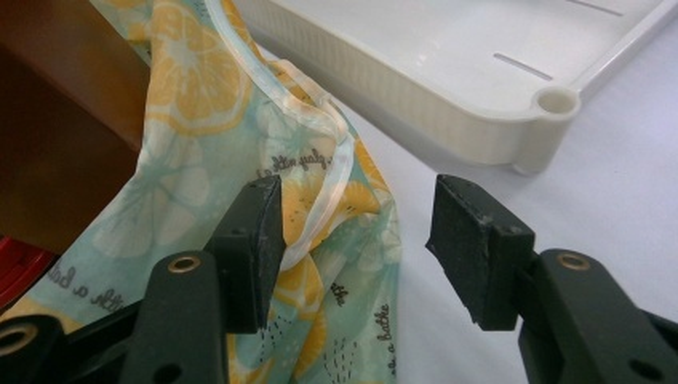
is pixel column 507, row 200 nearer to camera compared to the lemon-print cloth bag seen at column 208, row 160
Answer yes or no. no
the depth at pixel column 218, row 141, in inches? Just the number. 4.4
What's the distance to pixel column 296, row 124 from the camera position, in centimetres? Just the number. 13.3
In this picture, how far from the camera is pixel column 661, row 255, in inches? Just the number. 5.1
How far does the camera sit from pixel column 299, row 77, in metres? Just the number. 0.201
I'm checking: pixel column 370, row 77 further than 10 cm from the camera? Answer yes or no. yes
